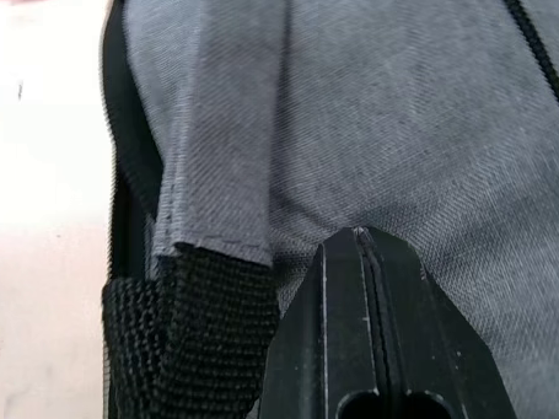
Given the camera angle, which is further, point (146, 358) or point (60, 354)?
point (60, 354)

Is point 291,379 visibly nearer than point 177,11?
Yes

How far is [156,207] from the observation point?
0.10 metres

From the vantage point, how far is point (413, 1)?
0.10m

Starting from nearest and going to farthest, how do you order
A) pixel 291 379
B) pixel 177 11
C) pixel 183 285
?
pixel 291 379
pixel 183 285
pixel 177 11

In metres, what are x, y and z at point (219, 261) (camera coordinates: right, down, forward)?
(-0.011, 0.009, 0.087)

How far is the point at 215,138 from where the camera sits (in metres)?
0.09

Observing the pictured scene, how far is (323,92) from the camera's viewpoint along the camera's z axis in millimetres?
103

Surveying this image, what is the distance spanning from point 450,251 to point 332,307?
33mm

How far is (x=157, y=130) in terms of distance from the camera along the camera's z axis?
0.11 m

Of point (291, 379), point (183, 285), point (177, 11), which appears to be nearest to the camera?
point (291, 379)

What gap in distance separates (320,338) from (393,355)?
0.033ft

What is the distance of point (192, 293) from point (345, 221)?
0.111 feet

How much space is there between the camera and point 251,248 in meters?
0.09

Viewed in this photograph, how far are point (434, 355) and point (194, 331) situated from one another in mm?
39

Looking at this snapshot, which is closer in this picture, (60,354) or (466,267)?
(466,267)

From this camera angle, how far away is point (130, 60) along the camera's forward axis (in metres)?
0.12

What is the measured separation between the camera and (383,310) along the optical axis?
0.07m

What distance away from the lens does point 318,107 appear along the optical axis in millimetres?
102

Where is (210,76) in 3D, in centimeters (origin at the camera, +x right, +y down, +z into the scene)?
(-1.4, -2.7, 9.7)

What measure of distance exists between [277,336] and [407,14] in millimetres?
73

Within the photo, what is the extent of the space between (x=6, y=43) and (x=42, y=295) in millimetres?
113

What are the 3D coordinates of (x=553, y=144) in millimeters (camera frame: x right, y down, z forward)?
(52, -12, 87)
